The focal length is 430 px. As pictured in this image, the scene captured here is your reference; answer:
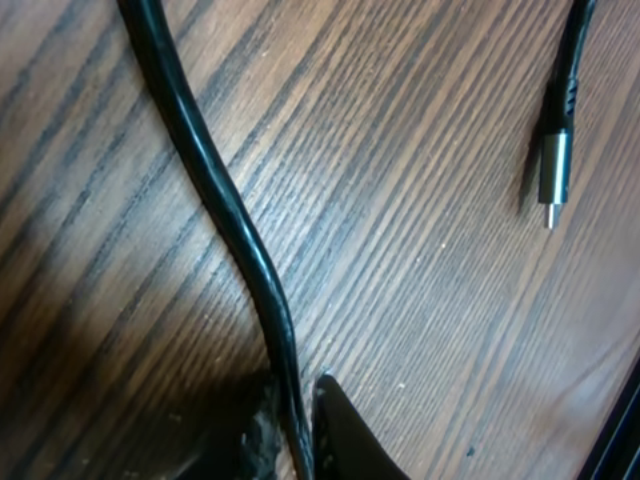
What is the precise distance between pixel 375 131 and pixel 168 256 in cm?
5.0

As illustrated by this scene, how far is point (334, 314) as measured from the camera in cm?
10.2

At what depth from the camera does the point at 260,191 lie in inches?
3.16

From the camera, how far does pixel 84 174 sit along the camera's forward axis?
2.39 inches

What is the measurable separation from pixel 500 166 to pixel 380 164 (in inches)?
1.95

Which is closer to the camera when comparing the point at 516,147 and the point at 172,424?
the point at 172,424

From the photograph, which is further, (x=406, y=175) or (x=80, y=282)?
(x=406, y=175)

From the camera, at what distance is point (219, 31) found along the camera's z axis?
67 millimetres

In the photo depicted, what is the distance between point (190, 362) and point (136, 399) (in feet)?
0.037

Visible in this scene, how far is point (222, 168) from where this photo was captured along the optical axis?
0.073 metres

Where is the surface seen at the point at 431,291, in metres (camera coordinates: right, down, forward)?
(0.031, 0.014, 0.124)

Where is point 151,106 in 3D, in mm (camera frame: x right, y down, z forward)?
(-25, -20, 64)

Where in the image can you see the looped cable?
(230, 200)

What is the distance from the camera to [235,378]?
89 millimetres

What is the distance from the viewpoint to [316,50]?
79mm

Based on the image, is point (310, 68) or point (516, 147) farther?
point (516, 147)

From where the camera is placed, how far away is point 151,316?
0.073m

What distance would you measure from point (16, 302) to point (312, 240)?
5.3cm
